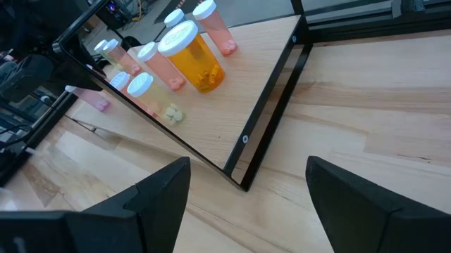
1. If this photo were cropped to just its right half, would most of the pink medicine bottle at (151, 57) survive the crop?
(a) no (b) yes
a
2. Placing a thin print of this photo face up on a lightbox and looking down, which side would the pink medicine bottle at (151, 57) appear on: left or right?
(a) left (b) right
a
